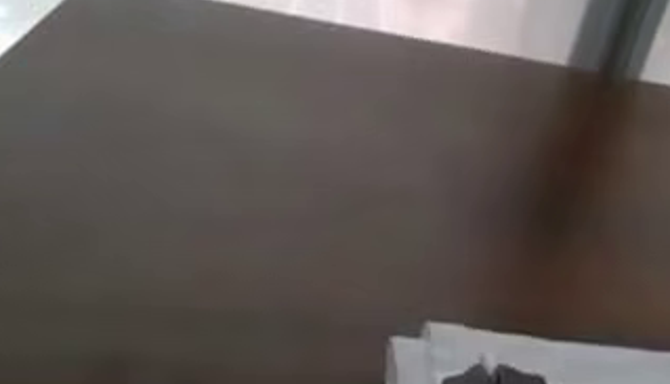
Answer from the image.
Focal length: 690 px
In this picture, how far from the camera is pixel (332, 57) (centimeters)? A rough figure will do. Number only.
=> 58
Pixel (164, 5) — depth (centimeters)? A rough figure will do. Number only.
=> 62
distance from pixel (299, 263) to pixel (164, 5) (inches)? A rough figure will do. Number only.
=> 14
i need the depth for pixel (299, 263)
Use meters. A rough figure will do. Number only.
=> 0.37
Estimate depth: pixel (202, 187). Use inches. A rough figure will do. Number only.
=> 16
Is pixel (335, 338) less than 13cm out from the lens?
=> no
